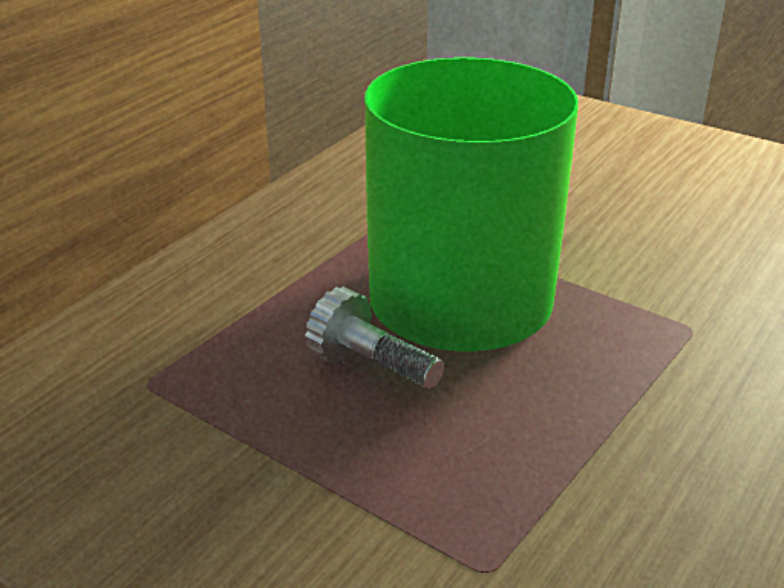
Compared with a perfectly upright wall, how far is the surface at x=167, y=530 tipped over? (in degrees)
approx. 90 deg

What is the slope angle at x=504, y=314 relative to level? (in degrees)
approx. 89 deg

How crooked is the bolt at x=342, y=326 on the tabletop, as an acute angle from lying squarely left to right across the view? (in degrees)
approx. 40 deg

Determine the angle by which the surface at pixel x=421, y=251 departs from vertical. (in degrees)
approx. 1 deg

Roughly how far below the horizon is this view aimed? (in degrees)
approx. 34 deg

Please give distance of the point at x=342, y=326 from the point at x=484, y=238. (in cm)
approx. 10 cm

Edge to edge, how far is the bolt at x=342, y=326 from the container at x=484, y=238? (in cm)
approx. 2 cm

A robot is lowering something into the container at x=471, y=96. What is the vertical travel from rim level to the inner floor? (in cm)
approx. 15 cm

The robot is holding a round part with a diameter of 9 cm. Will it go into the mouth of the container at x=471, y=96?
yes

